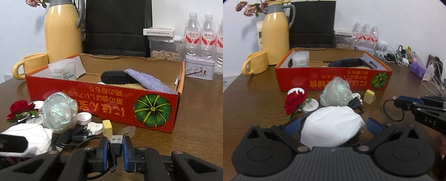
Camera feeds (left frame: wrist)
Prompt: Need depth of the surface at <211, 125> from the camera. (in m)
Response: 0.263

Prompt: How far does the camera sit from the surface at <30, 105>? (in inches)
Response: 11.0

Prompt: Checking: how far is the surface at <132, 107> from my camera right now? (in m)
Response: 0.262

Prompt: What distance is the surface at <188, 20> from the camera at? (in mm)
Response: 564

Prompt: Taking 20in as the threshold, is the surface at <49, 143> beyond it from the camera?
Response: No

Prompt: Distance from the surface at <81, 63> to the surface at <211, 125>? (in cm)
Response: 41.9

